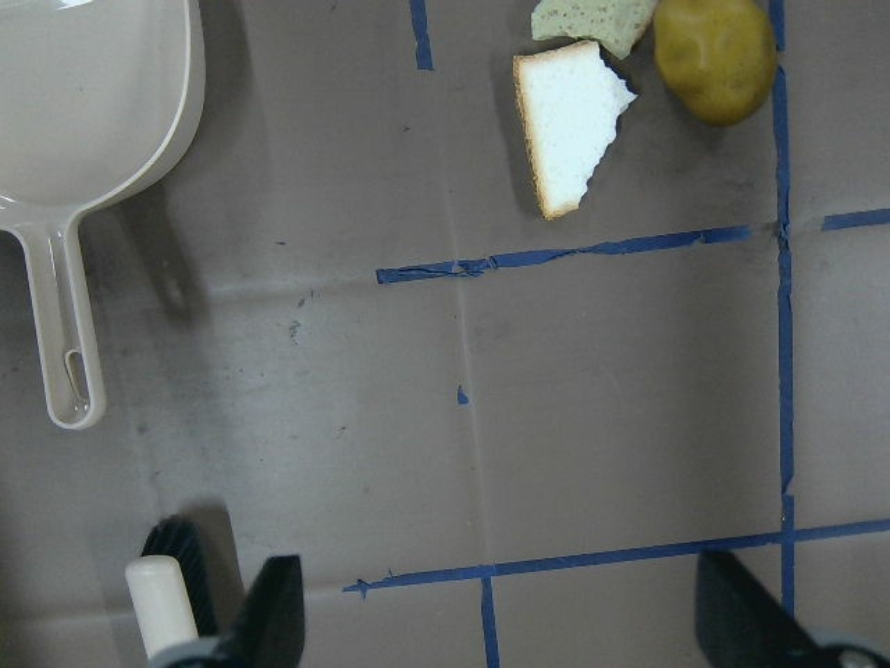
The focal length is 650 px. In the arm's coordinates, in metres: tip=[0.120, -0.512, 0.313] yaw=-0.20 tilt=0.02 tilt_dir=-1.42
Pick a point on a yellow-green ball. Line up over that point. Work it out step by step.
Yellow-green ball: at (714, 57)
Spot straight below the gripper: (464, 362)
Gap right in the picture ≈ 0.150 m
Gap up in the picture ≈ 0.191 m
Picture right, in the arm's axes = (cos(yaw), sin(yaw)) = (cos(-0.20), sin(-0.20)) = (0.980, -0.199)
Picture up, in the arm's axes = (-sin(yaw), cos(yaw)) = (0.199, 0.980)
Move = gap right · picture right + gap up · picture up = 0.150 · (0.980, -0.199) + 0.191 · (0.199, 0.980) = (0.185, 0.157) m
New position = tip + move = (0.120, -0.512) + (0.185, 0.157) = (0.305, -0.355) m
Distance to move = √(0.185² + 0.157²) = 0.243 m
Already lined up (within 0.02 m)? 0.243 ≥ 0.02, so no
